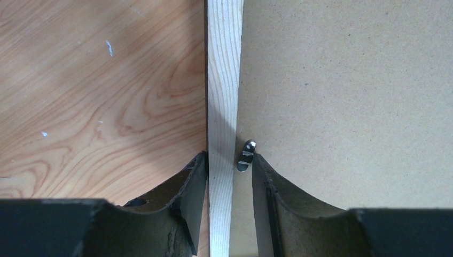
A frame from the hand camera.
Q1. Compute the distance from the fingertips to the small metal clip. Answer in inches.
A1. I estimate 0.5 inches.

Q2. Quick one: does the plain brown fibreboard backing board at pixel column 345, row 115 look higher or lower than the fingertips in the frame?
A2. In the frame, the plain brown fibreboard backing board at pixel column 345, row 115 appears higher than the fingertips.

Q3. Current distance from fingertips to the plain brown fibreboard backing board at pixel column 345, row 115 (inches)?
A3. About 3.2 inches straight-line.

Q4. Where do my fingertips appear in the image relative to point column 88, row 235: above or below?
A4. In the image, the fingertips are above point column 88, row 235.

